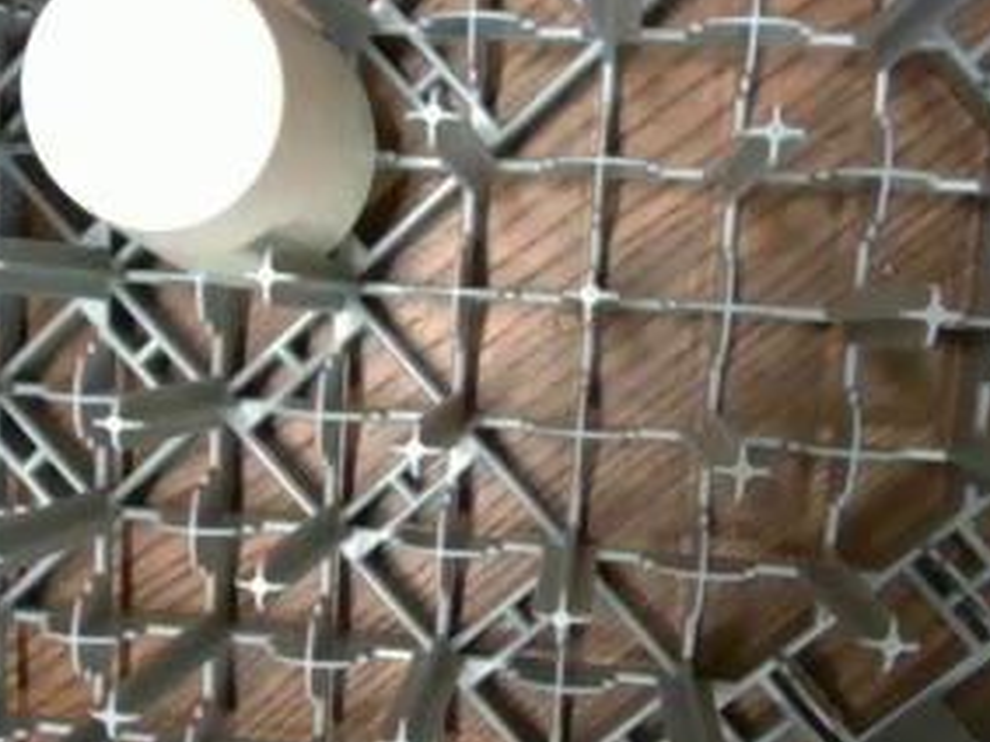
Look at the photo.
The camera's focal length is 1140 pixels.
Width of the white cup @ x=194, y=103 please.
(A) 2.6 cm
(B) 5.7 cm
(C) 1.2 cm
B
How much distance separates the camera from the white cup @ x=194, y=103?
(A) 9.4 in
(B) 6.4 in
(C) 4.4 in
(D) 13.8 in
A
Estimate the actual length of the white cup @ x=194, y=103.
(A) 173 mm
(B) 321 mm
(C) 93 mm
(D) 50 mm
C
